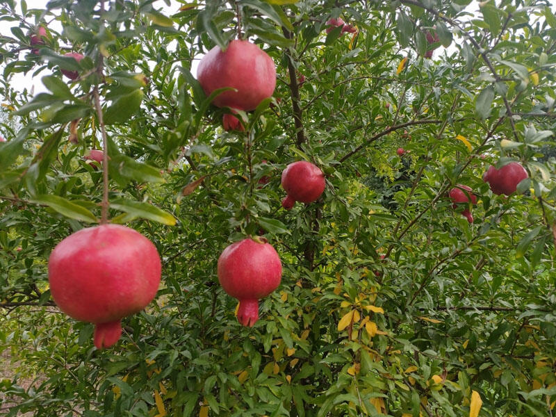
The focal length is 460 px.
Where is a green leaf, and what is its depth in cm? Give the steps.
Position in the image: (65, 208)
Opposite edges: (35, 196), (97, 220)
Apparent span = sqrt((97 - 35)**2 + (220 - 196)**2) = 66 px
Actual span ~ 5.5 cm
Depth = focal length * actual span / apparent span = 460 * 5.5 / 66 = 38.3 cm
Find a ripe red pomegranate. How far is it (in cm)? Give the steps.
Position in the image: (103, 277)
Opposite edges: (77, 319), (134, 230)
Apparent span = sqrt((134 - 77)**2 + (319 - 230)**2) = 106 px
Actual span ~ 8.4 cm
Depth = focal length * actual span / apparent span = 460 * 8.4 / 106 = 36.5 cm
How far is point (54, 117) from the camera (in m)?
0.389
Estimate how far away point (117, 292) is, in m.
0.364
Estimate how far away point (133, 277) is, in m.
0.372
